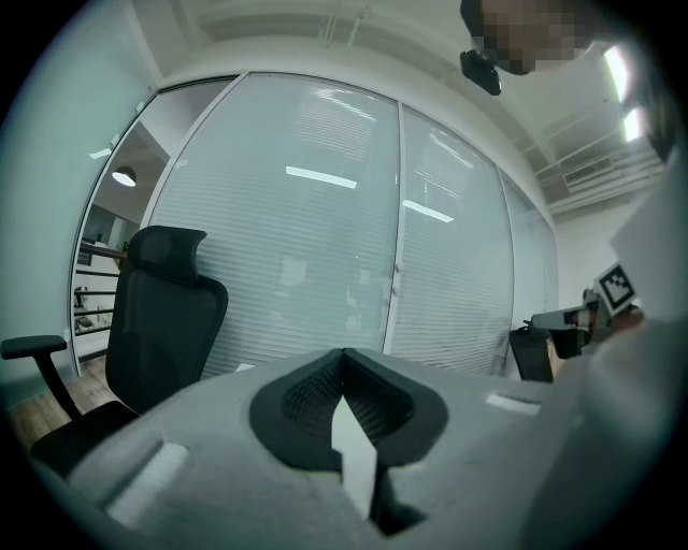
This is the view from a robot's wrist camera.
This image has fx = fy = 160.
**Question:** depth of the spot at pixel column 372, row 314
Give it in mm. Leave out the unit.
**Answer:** 616

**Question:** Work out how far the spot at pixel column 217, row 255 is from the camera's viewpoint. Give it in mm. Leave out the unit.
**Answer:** 508

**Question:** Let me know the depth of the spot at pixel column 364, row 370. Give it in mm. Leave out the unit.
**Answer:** 83

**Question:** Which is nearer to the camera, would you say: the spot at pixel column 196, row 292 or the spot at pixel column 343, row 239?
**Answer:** spot at pixel column 196, row 292

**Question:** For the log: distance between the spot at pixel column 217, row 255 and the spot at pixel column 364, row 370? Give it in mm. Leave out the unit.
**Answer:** 649

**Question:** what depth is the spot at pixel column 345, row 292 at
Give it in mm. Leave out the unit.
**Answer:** 600

